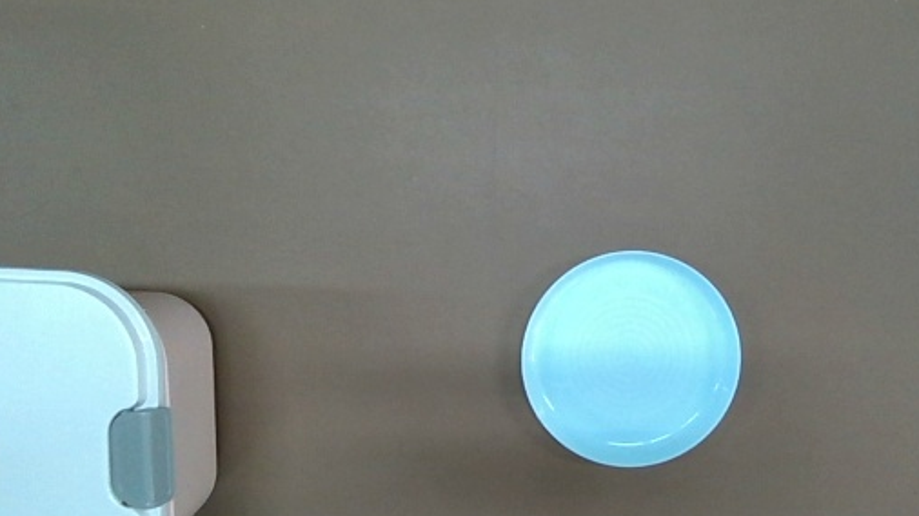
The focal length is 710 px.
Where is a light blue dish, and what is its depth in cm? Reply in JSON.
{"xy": [631, 367], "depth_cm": 60.9}
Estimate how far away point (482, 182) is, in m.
0.59
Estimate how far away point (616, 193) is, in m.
0.60
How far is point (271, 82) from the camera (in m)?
0.58
